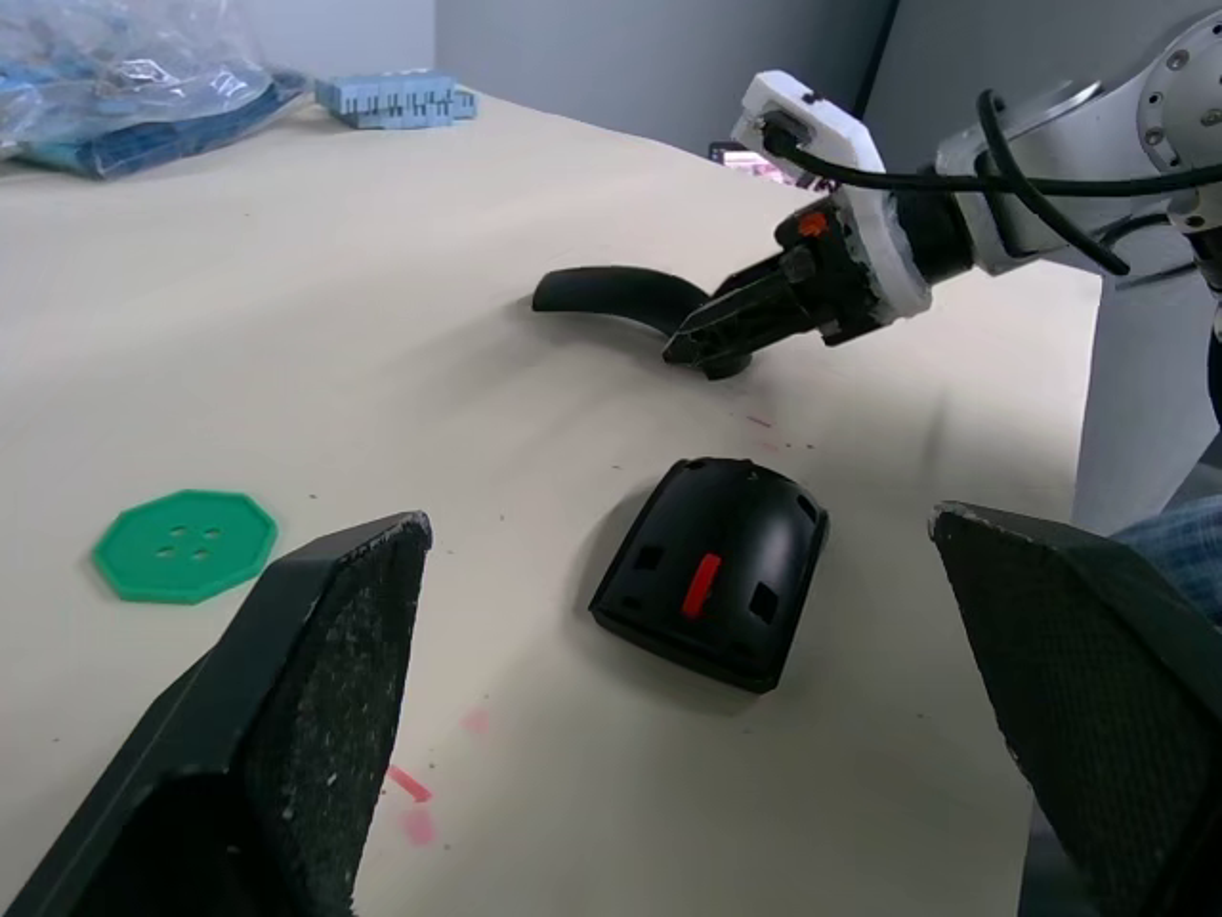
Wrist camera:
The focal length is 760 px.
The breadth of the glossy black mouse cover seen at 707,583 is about 5.9 centimeters.
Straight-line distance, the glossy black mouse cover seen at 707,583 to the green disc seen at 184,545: 15.6 centimeters.
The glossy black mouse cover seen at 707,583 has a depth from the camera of 22.4 centimeters.
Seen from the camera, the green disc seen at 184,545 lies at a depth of 22.2 centimeters.
